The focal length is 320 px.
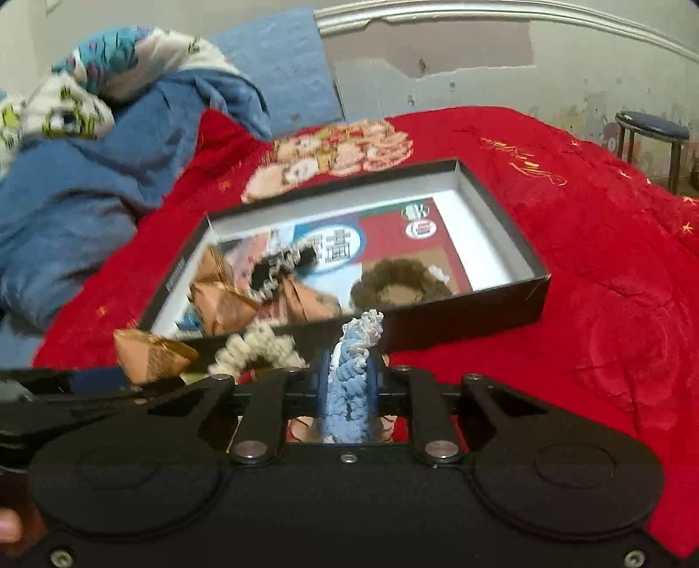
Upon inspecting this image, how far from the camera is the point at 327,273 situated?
295mm

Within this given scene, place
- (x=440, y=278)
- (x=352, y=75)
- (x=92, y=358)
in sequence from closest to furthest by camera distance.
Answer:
1. (x=440, y=278)
2. (x=92, y=358)
3. (x=352, y=75)

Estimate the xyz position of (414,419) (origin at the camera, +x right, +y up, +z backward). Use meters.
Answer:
(0.015, -0.033, -0.068)

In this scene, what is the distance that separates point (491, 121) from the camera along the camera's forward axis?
56.0cm

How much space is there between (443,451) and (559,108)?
1355 mm

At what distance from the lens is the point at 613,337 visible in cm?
16.5

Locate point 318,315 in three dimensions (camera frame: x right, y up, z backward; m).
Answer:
(-0.019, -0.026, -0.208)

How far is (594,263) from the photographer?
219mm

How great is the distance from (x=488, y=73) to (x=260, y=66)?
75.3 cm

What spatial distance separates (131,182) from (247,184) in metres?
0.261

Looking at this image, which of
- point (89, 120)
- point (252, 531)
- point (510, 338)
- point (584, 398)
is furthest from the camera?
point (89, 120)

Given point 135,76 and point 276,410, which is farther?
point 135,76

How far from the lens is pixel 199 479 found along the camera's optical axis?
0.142 feet

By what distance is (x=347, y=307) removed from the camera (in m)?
0.254

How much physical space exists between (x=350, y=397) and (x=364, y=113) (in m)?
1.020

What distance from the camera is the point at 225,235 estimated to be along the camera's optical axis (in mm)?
396

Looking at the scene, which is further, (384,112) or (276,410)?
(384,112)

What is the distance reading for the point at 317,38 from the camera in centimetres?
80.9

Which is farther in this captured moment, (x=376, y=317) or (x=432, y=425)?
(x=376, y=317)

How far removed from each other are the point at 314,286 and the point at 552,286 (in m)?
0.200

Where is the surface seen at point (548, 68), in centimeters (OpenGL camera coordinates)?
(73.3, 75.2, -84.0)

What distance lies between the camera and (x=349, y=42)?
0.822m

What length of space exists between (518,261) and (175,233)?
0.472 meters
